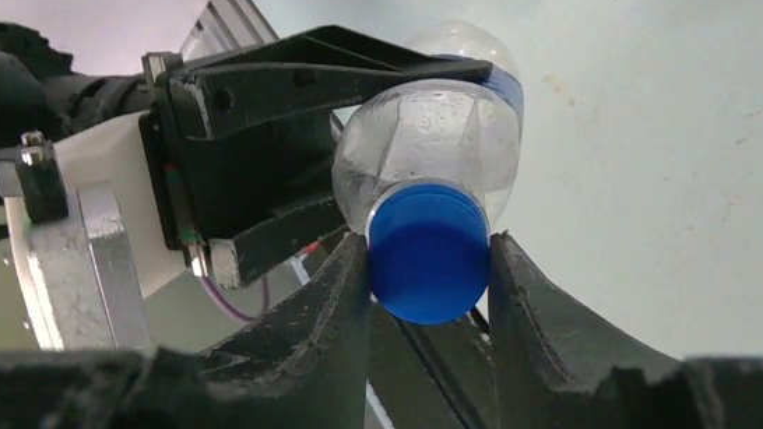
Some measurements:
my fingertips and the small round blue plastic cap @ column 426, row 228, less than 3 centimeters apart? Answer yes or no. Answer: yes
